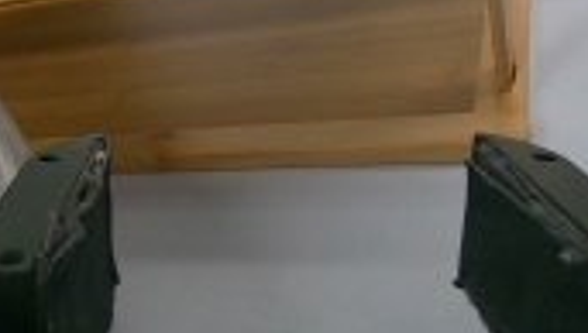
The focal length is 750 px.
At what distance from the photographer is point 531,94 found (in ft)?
1.08

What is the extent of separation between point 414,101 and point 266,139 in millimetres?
68

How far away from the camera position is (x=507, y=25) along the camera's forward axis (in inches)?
12.11

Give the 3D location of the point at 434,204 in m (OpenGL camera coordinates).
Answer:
(0.053, -0.014, -0.292)

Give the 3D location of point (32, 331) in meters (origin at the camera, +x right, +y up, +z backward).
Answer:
(-0.025, -0.016, -0.069)

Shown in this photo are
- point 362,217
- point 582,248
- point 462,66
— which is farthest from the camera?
point 462,66

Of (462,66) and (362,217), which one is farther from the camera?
(462,66)

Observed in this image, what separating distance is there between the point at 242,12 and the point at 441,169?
0.20 m

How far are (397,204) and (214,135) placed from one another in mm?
97

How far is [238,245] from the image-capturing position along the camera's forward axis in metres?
0.30

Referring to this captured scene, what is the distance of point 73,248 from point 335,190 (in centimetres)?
23.6

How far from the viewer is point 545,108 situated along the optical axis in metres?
0.32

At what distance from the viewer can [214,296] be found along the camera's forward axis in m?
0.28

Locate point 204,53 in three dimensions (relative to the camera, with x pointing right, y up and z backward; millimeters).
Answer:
(-52, 65, -423)

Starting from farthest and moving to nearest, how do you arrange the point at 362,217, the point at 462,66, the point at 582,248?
the point at 462,66 > the point at 362,217 > the point at 582,248

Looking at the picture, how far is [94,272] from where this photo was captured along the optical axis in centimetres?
8.7

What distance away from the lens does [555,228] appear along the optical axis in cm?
8.1

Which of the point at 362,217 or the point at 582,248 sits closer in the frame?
the point at 582,248

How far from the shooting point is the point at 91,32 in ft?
1.59

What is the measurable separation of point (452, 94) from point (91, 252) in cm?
26.7

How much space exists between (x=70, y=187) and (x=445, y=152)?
23.6 cm

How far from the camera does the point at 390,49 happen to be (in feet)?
1.24
